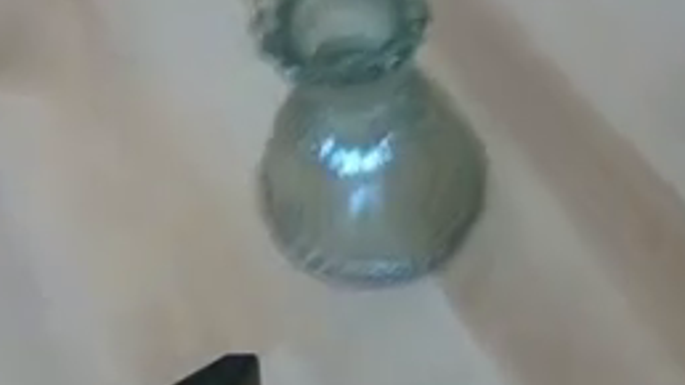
- From where the camera sits, does the point at 365,128 lie nearer than the point at 580,296? Write 1 for yes and 0 for no.
- 1
- Which of the point at 601,341 and the point at 471,38 is at the front, depth-wise?
- the point at 601,341
- Q: distance between the point at 471,38 and the point at 288,354, in millimetres? A rough figure will do.
- about 134 millimetres
